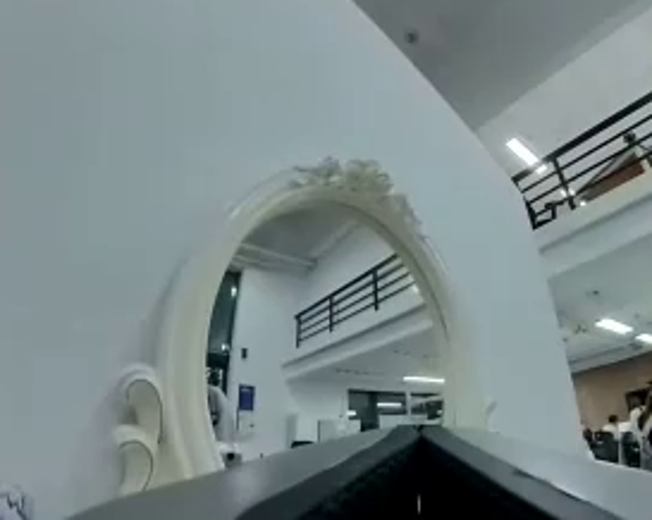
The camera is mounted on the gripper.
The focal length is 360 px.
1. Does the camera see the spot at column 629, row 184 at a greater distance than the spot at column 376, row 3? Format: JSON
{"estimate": false}
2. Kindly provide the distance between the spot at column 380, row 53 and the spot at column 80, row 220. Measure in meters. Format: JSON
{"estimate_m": 1.057}
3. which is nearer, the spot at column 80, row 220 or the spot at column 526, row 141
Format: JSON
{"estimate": "spot at column 80, row 220"}
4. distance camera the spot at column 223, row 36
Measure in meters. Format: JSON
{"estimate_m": 0.682}
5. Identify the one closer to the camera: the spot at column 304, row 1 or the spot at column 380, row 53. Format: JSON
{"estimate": "spot at column 304, row 1"}
